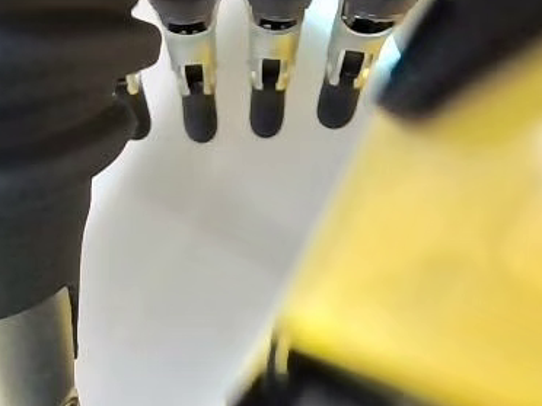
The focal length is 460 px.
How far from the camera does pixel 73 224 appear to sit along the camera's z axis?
7.7 cm

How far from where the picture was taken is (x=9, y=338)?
0.082 meters

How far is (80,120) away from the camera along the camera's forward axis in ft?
0.213

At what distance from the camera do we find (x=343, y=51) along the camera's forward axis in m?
0.143

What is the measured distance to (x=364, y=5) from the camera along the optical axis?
0.339ft

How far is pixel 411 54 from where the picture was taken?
21.4cm

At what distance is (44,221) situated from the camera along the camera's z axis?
0.071 metres

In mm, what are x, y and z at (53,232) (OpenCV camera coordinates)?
(-36, 5, 74)

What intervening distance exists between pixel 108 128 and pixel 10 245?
0.079 feet

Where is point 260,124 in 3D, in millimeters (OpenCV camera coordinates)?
(-5, -32, 189)

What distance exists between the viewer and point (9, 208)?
0.064 meters

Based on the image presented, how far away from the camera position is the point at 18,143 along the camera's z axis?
6.0 centimetres

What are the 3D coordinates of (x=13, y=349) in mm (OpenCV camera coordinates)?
(-49, 28, 84)
